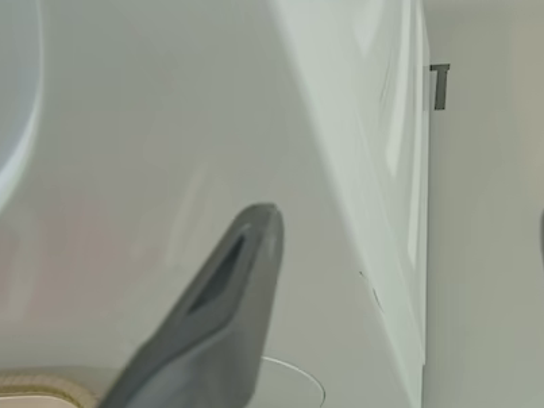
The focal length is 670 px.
How far from the camera would you say the point at (517,126) is in inches? From the look of it, the point at (517,126) is 26.1 inches from the camera.
From the point at (11,100), how far is the point at (64,234) in inches? The point at (64,234) lies at a distance from the point at (11,100) of about 2.7 inches.
Ranking the point at (397,124) and the point at (348,174) by distance from the camera, which comes out farther? Comparing how far the point at (397,124) and the point at (348,174) are from the camera, the farther is the point at (397,124).
Check whether the point at (316,368) lies at a greater depth than the point at (64,234). Yes.
Is the point at (11,100) in front of the point at (150,57), as seen from the camera? No.
So how far is the point at (348,174) from the point at (316,368) in inches? Measured in 3D, the distance from the point at (348,174) to the point at (316,368) is 6.0 inches.
If I drew a straight line from the point at (517,126) to the point at (397,124), how long would it be in inches? As the crow flies, the point at (517,126) to the point at (397,124) is 10.4 inches.
